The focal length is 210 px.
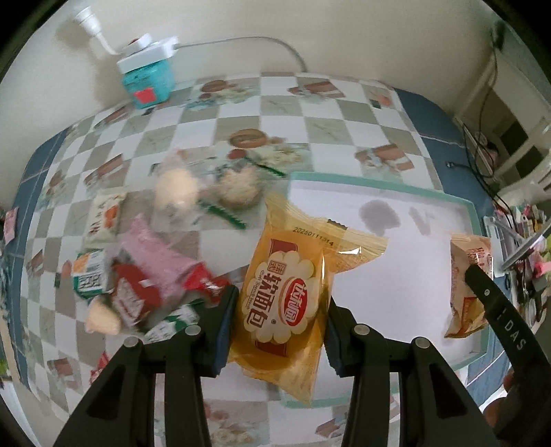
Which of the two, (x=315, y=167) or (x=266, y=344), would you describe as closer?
(x=266, y=344)

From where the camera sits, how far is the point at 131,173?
9.71 inches

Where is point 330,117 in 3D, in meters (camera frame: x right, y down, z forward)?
(0.087, -0.187, 0.286)

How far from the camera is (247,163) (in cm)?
22.6

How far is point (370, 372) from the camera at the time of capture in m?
0.05

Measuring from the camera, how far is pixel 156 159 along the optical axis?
0.832 ft

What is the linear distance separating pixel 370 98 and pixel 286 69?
17.6cm

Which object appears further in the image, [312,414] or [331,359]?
[312,414]

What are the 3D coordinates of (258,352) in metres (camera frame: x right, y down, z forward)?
(-0.007, 0.052, 0.083)

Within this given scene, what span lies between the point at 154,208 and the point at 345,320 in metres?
0.24

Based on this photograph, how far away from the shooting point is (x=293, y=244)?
9.7 cm

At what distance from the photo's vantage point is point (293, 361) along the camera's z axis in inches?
3.34

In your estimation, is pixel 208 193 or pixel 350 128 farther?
pixel 350 128

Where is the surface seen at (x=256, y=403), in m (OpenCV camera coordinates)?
(-0.019, 0.168, 0.164)

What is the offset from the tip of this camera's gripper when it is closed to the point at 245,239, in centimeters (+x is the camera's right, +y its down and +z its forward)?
(-3.0, -3.1, 8.9)

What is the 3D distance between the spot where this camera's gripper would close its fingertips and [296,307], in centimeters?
4.6

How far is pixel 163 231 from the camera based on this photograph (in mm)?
220

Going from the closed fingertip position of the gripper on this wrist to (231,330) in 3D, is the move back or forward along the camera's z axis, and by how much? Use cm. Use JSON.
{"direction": "back", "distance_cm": 4.2}

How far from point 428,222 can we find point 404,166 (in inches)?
3.59

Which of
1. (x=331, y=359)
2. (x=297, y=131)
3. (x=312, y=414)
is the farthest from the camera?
(x=297, y=131)

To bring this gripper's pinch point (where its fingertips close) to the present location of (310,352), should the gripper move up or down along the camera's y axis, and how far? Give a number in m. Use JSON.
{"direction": "down", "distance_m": 0.021}

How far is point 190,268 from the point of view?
18.4 centimetres

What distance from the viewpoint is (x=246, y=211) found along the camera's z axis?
9.05 inches

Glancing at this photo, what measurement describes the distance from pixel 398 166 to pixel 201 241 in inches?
11.18

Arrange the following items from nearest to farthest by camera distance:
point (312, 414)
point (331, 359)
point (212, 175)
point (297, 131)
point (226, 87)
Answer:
1. point (331, 359)
2. point (312, 414)
3. point (212, 175)
4. point (297, 131)
5. point (226, 87)

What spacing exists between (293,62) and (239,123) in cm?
20.7
